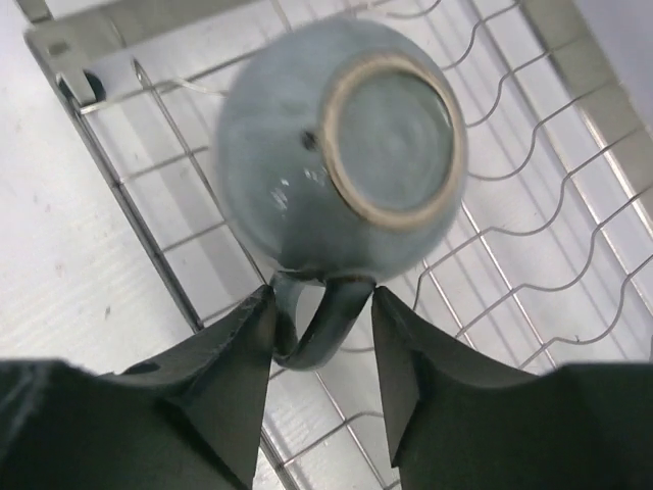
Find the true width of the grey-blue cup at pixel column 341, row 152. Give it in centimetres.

8.5 cm

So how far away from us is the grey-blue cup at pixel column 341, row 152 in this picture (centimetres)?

11.8 cm

